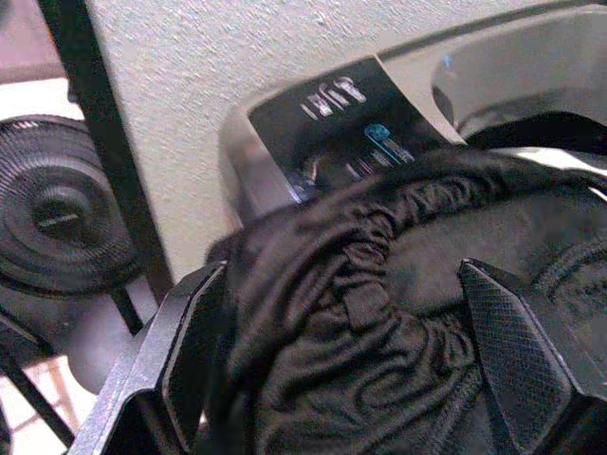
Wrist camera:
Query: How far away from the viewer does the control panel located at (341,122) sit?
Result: 22.0 centimeters
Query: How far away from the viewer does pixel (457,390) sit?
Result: 10.1 centimeters
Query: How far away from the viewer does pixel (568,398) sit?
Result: 6.8 centimeters
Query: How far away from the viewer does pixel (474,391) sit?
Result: 10.3 centimeters
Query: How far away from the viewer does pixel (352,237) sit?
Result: 12.9 centimeters
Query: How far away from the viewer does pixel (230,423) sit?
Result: 10.8 centimeters
